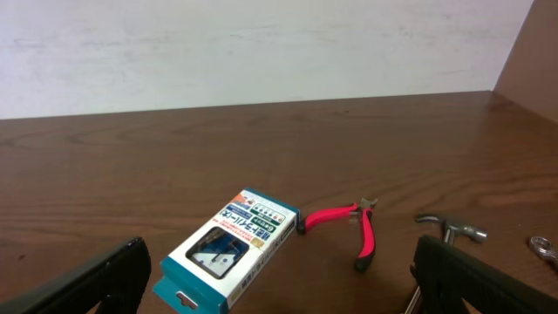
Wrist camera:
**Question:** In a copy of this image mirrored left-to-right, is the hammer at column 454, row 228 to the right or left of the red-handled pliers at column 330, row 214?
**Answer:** left

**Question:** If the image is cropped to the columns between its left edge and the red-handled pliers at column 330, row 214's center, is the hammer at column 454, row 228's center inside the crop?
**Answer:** no

